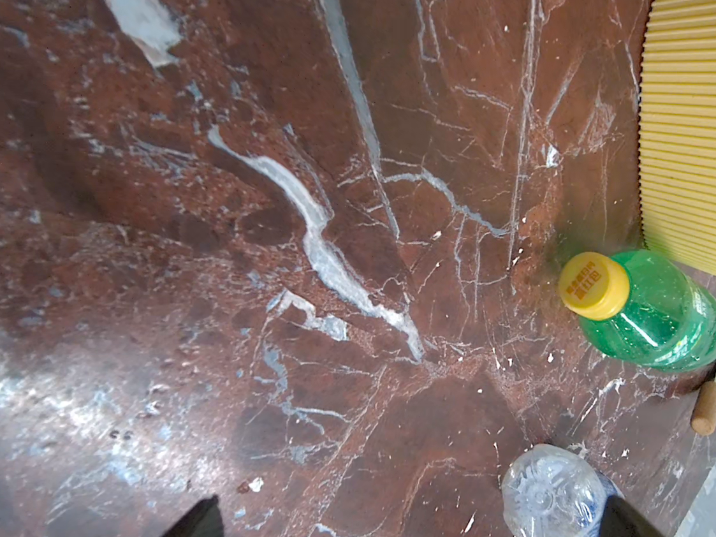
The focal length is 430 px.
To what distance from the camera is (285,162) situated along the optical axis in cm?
14.4

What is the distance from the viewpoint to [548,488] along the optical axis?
0.244 m

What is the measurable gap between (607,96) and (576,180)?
0.145ft

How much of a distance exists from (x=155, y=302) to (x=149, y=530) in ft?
0.258

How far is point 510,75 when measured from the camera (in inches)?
7.14

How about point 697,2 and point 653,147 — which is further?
point 653,147

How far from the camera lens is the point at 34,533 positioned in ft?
0.455

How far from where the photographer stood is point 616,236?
265 mm

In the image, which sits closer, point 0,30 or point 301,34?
point 0,30

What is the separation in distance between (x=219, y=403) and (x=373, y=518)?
11.2cm

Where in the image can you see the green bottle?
(655,321)

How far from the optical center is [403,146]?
0.165 m

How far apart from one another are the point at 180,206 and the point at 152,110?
2.5 cm

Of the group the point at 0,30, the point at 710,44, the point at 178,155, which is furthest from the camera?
the point at 710,44

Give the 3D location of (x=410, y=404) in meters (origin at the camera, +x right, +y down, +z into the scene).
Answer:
(0.027, 0.062, 0.207)

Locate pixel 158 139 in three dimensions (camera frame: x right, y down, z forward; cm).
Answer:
(-5.3, -3.3, 12.5)

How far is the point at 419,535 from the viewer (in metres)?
0.243

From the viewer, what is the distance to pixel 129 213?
0.127m
